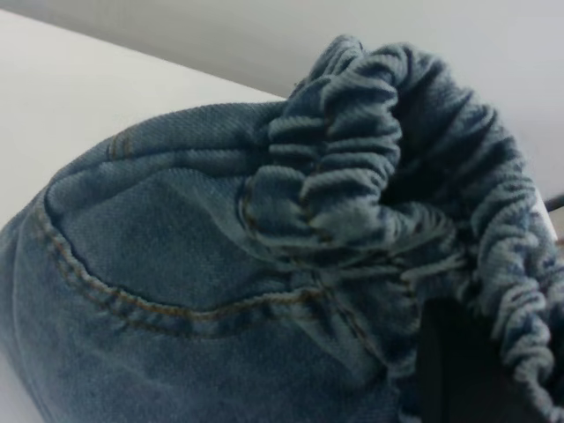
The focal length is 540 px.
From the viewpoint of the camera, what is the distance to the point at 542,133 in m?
0.877

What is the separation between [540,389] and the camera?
0.316ft

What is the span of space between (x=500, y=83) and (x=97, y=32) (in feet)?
1.660

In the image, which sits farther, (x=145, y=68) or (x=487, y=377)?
(x=145, y=68)

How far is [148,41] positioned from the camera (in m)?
0.529

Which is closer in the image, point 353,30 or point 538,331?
point 538,331

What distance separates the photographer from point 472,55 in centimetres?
64.9

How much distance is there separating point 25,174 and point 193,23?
0.810 ft

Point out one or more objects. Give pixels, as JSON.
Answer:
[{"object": "gathered waistband", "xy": [352, 185]}]

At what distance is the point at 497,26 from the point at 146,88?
1.309ft

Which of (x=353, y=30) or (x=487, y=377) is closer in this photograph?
(x=487, y=377)

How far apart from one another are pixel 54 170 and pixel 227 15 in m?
0.248

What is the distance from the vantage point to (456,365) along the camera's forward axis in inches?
3.80

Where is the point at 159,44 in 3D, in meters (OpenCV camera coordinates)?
(-0.127, -0.171, 0.536)

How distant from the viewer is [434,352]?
104 mm

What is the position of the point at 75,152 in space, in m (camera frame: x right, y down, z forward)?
(-0.150, -0.046, 0.383)

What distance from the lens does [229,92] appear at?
512mm

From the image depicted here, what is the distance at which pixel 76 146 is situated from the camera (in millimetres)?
386
